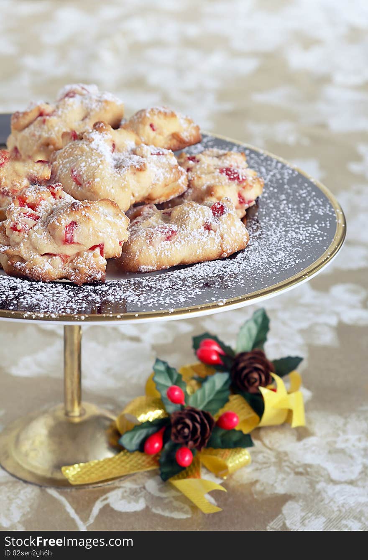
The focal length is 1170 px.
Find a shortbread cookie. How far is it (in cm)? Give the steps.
Position in the image: (118, 169)
Endpoints: (54, 158), (186, 179)
Apparent size = √((186 − 54)² + (179 − 158)²) = 134 px
True size ≈ 6.0 cm
Distance = focal length × true size / apparent size = 1170 × 6.0 / 134 = 52.4 cm
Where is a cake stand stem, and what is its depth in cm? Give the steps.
Position in the image: (72, 370)
Endpoints: (72, 324), (74, 416)
Apparent size = √((74 − 72)² + (416 − 324)²) = 92 px
True size ≈ 4.7 cm
Distance = focal length × true size / apparent size = 1170 × 4.7 / 92 = 59.8 cm
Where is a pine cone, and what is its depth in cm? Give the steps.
Position in the image: (251, 371)
Endpoints: (236, 388), (265, 355)
Apparent size = √((265 − 236)² + (388 − 355)²) = 44 px
True size ≈ 2.3 cm
Distance = focal length × true size / apparent size = 1170 × 2.3 / 44 = 61.2 cm
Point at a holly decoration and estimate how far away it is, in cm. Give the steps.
Position in the image: (186, 421)
Endpoints: (129, 451), (229, 393)
Apparent size = √((229 − 129)² + (451 − 393)²) = 116 px
True size ≈ 5.8 cm
Distance = focal length × true size / apparent size = 1170 × 5.8 / 116 = 58.5 cm
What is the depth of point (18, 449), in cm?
59.7
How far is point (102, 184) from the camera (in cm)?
51.5
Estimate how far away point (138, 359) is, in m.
0.688
